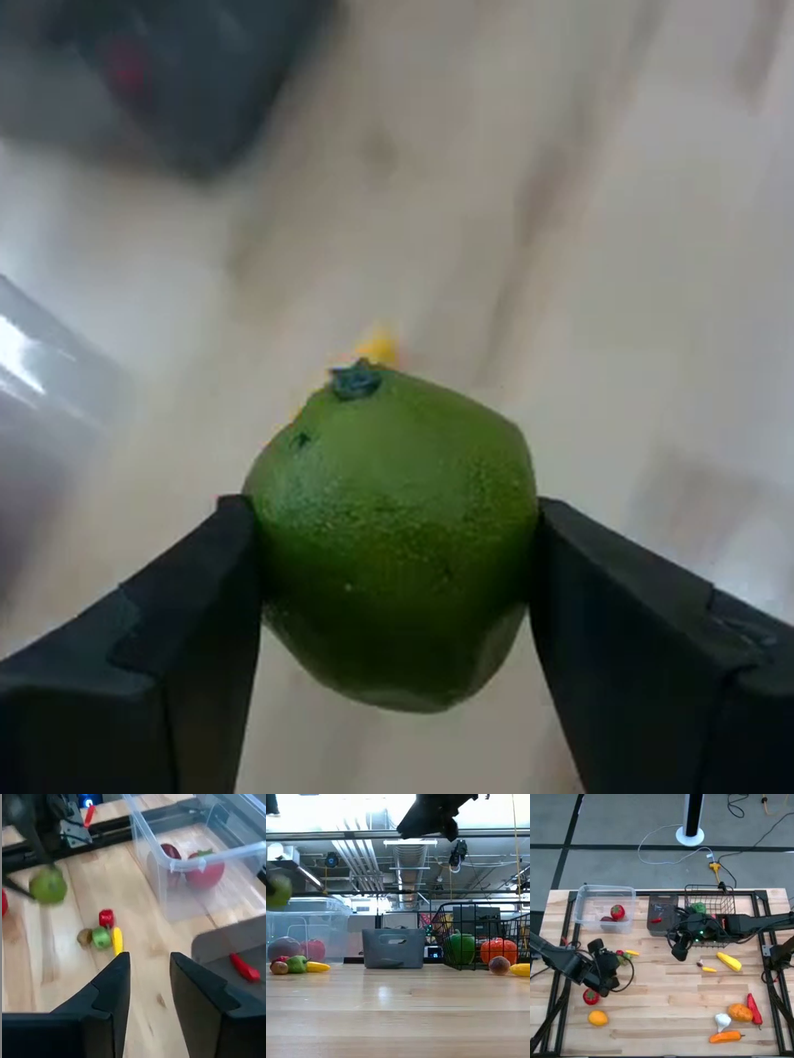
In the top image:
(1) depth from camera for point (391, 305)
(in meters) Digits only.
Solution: 0.265
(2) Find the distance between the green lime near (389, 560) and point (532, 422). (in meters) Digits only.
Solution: 0.157
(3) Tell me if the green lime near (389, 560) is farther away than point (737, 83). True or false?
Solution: False.
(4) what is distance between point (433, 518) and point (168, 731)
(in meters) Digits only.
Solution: 0.041
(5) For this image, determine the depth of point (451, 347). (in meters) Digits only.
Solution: 0.254
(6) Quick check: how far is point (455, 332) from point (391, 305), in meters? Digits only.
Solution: 0.027
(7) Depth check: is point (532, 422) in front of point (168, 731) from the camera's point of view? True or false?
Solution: False.
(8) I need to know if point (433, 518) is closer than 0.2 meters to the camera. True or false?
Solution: True.
